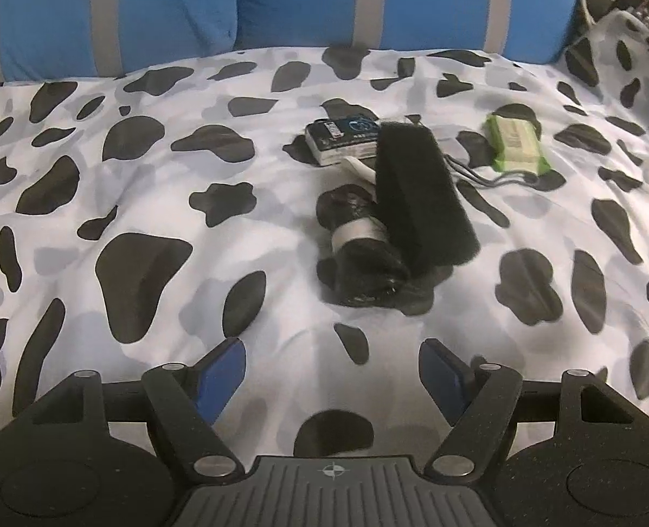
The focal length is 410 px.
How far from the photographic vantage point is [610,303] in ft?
0.94

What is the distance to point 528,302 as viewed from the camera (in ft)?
0.93

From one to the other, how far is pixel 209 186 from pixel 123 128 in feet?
0.44

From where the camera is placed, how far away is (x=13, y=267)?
0.28 m

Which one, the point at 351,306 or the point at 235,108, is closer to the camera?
the point at 351,306

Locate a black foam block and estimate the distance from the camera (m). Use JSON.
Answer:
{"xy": [418, 195], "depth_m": 0.276}

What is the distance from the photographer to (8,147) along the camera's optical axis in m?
0.40

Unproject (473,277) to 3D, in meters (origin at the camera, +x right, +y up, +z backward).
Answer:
(0.116, -0.011, -0.299)

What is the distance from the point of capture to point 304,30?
52.7cm

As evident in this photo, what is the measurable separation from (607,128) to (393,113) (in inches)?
12.88

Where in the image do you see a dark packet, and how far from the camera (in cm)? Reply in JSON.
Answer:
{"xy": [341, 140], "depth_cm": 37.8}

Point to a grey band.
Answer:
(359,232)

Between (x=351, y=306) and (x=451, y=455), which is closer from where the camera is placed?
(x=451, y=455)

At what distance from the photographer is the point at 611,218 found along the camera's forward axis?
344 mm

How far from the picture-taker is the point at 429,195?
27.7 cm

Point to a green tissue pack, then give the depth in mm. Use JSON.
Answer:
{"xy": [515, 142], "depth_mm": 397}

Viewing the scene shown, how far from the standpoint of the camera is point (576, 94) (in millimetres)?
539

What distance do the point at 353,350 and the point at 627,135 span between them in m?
0.54

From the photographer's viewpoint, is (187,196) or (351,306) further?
(187,196)

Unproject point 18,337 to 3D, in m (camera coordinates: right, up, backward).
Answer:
(-0.231, -0.057, -0.235)

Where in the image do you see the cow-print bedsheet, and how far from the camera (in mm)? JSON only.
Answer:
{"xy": [92, 217], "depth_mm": 327}

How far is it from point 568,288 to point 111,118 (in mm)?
546
